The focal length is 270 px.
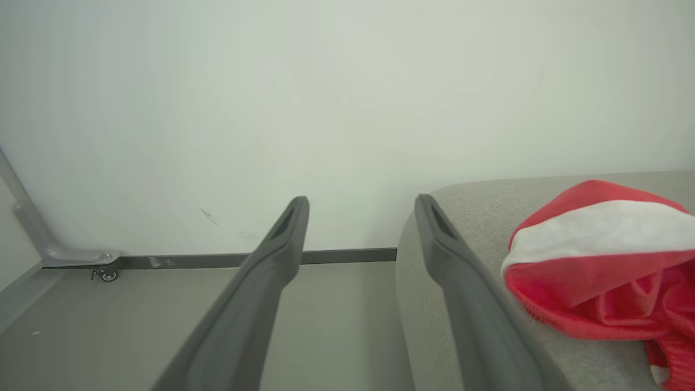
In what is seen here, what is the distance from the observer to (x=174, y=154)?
64.5 cm

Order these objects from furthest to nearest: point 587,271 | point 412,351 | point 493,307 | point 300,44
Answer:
point 300,44
point 412,351
point 587,271
point 493,307

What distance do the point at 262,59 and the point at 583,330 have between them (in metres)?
0.632

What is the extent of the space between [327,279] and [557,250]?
653mm

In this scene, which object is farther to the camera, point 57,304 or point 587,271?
point 57,304

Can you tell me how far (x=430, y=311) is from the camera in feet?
1.120

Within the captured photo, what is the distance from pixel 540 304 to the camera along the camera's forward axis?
0.662 ft

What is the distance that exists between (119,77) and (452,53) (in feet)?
2.272

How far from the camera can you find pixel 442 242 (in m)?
0.089

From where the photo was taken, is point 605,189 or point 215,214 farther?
point 215,214

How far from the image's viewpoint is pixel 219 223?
754 mm

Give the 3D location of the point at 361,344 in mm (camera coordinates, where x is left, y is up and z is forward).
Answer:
(-25, -290, 612)

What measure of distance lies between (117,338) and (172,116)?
21.26 inches

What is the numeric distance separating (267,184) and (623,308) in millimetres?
664

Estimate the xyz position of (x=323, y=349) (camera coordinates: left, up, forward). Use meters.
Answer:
(0.061, -0.300, 0.603)

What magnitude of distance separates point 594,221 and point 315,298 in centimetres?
64.7

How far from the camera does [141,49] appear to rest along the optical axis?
1.734 ft

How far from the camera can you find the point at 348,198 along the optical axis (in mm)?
713

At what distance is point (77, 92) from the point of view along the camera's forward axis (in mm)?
567

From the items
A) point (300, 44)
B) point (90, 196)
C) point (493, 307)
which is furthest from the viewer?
point (90, 196)

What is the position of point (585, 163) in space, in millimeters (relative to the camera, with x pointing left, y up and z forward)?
(-570, 128, 648)

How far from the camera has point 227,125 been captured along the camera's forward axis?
60.9 cm

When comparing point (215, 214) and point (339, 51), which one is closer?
point (339, 51)
